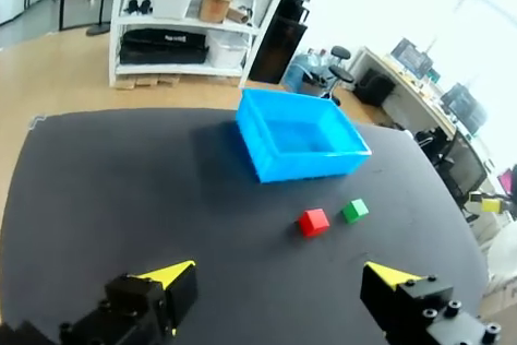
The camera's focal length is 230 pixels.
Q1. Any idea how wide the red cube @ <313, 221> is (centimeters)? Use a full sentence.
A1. The red cube @ <313, 221> has a width of 4.0 cm.

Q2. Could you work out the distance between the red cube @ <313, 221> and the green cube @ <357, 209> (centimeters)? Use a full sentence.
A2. The straight-line distance between the red cube @ <313, 221> and the green cube @ <357, 209> is 9.9 cm.

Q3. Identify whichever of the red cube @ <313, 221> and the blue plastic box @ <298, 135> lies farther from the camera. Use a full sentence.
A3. Seen from the camera, of the red cube @ <313, 221> and the blue plastic box @ <298, 135> the further one is the blue plastic box.

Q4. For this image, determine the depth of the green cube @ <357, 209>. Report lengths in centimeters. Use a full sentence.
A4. Relative to the camera, the green cube @ <357, 209> sits at a depth of 37.5 cm.

